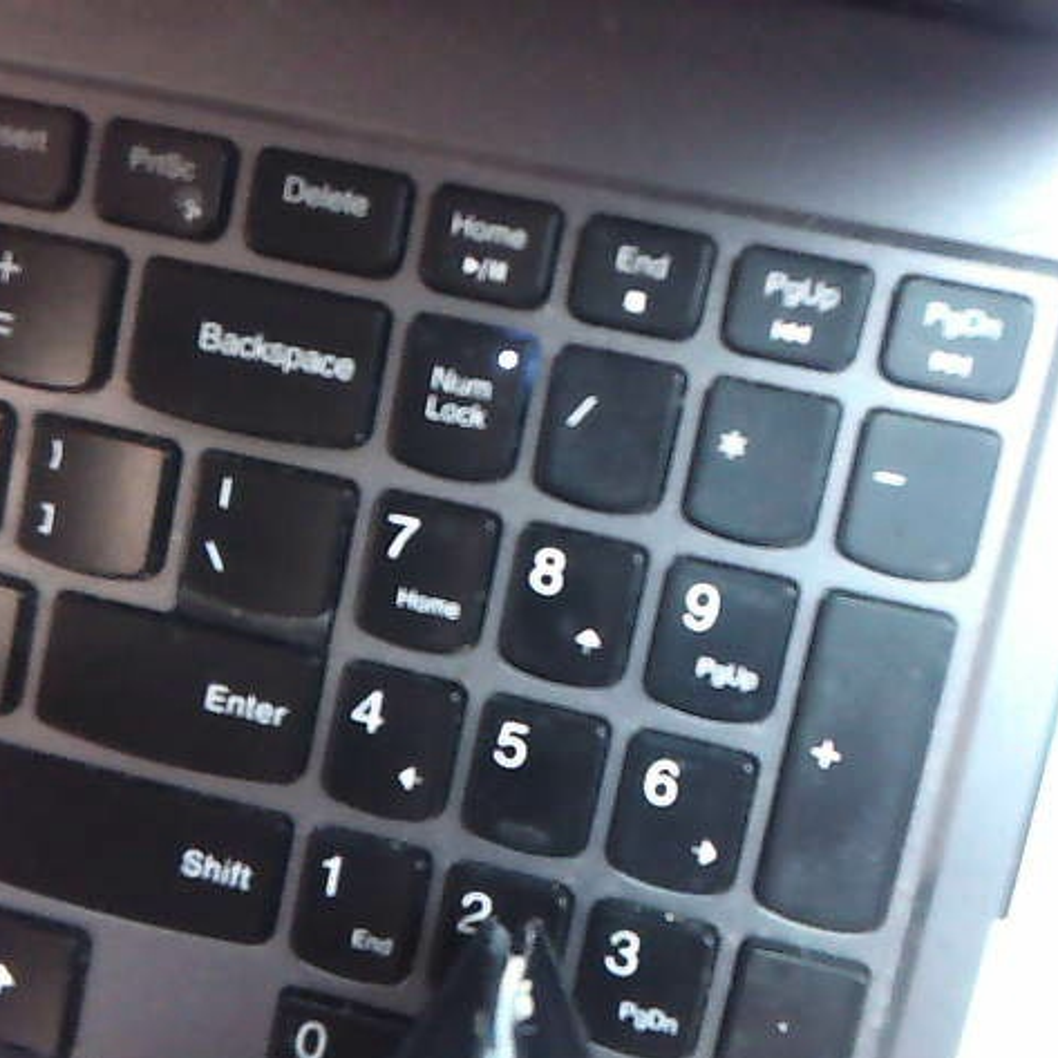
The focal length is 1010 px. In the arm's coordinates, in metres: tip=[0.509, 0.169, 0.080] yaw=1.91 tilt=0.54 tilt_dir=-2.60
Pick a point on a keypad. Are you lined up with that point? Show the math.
Keypad: pixel (542, 672)
Where the gripper would land: (529, 881)
Offset right in the image ≈ 0.002 m
Offset up in the image ≈ 0.023 m
Image right, in the arm's axes = (cos(yaw), sin(yaw)) = (cos(1.91), sin(1.91)) = (-0.333, 0.943)
Image up, in the arm's axes = (-sin(yaw), cos(yaw)) = (-0.943, -0.333)
Move = offset right × image right + offset up × image up = 0.002 × (-0.333, 0.943) + 0.023 × (-0.943, -0.333) = (-0.022, -0.006) m
Goal = tip + move = (0.509, 0.169) + (-0.022, -0.006) = (0.487, 0.163) m
Length of the move = √((-0.022)² + (-0.006)²) = 0.023 m
Lined up (within 0.02 m)? 0.023 ≥ 0.02, so no
